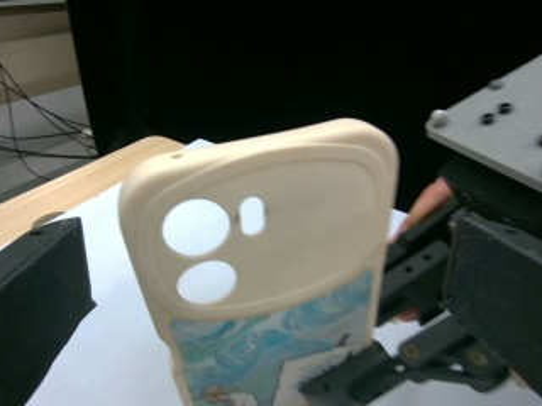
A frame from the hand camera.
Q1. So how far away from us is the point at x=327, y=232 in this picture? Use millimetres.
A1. It's about 118 mm away.

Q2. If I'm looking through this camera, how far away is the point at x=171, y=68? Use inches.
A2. Approximately 48.3 in.

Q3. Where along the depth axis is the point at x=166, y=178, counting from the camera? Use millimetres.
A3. That's 91 mm.

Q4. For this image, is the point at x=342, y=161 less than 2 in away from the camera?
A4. No.

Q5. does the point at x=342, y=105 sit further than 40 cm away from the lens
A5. Yes.

